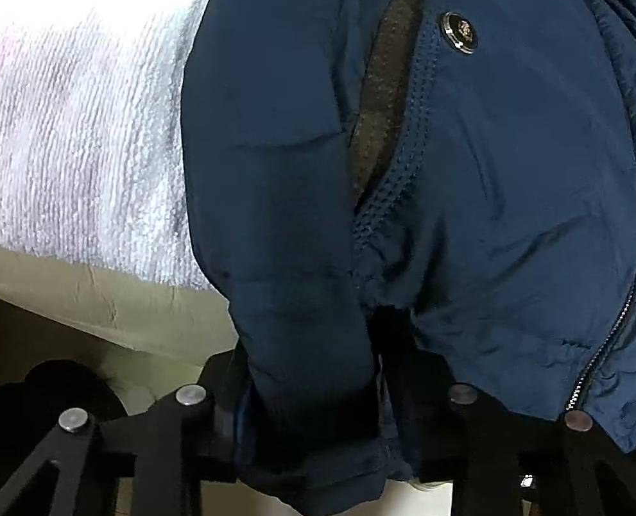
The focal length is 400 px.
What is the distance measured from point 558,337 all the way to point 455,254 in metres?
0.074

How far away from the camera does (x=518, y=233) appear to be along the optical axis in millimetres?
128

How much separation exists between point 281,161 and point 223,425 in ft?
0.209

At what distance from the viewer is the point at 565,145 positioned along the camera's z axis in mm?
131

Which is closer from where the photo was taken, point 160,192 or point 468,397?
point 468,397

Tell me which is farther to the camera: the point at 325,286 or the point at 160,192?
the point at 160,192

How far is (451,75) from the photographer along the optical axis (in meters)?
0.113

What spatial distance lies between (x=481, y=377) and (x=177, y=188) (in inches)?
5.74

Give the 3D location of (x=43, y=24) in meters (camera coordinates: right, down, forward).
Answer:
(-0.128, -0.104, 0.125)

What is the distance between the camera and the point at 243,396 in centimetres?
8.7

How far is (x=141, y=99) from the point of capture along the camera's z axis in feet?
0.471

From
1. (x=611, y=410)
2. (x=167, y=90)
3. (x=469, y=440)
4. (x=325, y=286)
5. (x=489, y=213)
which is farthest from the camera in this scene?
(x=611, y=410)

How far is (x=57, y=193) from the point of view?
0.142 m

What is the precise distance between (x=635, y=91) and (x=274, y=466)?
28.4 centimetres

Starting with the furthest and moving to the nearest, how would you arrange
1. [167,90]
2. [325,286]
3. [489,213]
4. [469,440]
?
[167,90], [489,213], [325,286], [469,440]

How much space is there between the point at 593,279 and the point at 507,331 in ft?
0.173

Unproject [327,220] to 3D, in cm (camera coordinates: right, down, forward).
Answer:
(0.2, -0.9, 9.7)

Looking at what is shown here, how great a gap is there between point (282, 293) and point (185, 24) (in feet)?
0.429

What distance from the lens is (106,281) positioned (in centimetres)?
17.6

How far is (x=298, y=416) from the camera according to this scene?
99 millimetres

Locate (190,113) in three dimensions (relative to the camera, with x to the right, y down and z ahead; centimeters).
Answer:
(-3.6, -4.0, 10.2)

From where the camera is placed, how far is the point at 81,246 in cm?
15.5

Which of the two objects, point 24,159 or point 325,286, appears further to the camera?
point 24,159
